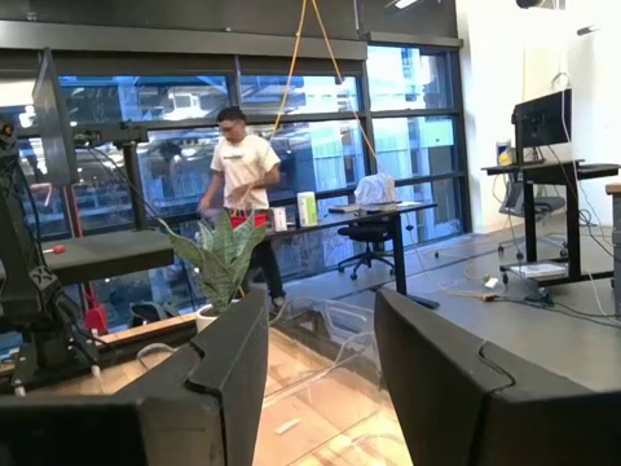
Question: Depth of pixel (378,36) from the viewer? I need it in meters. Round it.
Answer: 4.86 m

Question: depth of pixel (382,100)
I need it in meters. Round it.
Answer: 5.11 m

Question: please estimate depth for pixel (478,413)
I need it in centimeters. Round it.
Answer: 6 cm

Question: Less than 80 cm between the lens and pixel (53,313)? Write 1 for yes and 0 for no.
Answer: 1

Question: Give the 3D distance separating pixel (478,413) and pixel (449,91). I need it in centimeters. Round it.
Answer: 608 cm

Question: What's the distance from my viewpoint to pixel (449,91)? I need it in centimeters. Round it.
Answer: 556 cm

